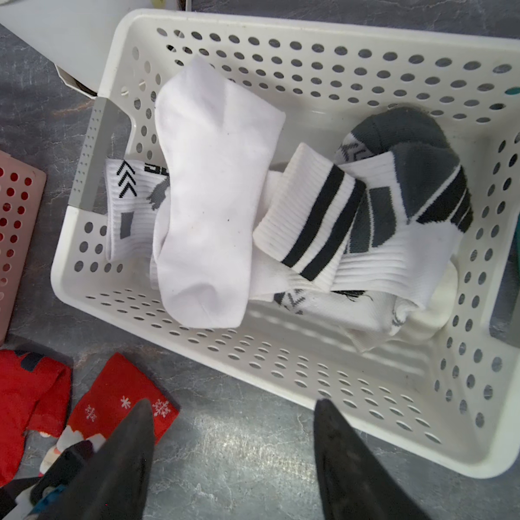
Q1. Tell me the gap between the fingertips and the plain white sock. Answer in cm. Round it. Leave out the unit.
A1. 14

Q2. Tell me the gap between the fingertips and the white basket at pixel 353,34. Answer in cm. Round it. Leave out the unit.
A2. 20

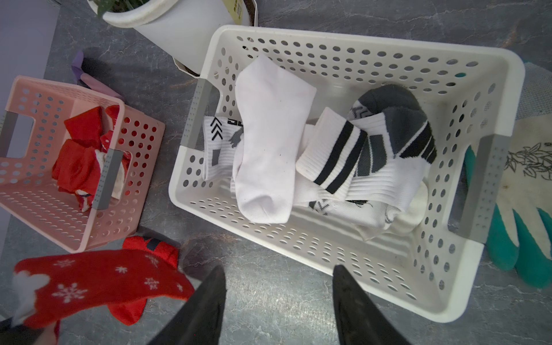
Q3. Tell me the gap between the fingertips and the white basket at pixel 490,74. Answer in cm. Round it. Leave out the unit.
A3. 23

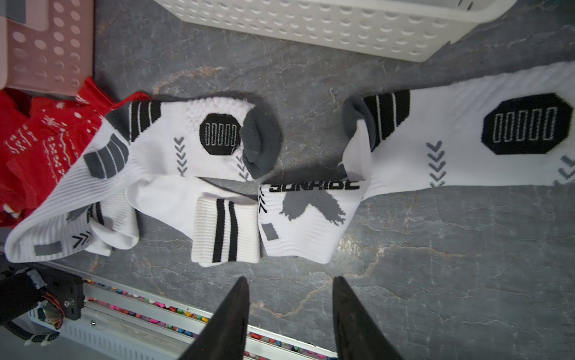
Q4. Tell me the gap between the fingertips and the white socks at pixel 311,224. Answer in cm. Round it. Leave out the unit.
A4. 10

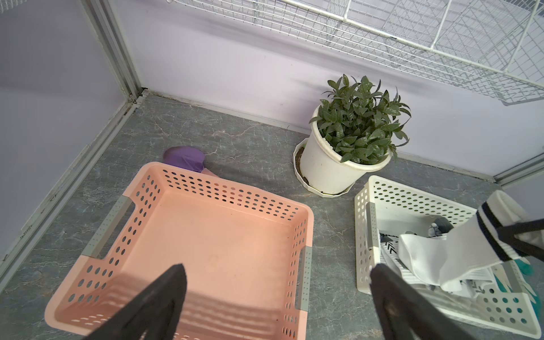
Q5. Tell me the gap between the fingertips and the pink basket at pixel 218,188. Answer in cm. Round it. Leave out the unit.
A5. 27

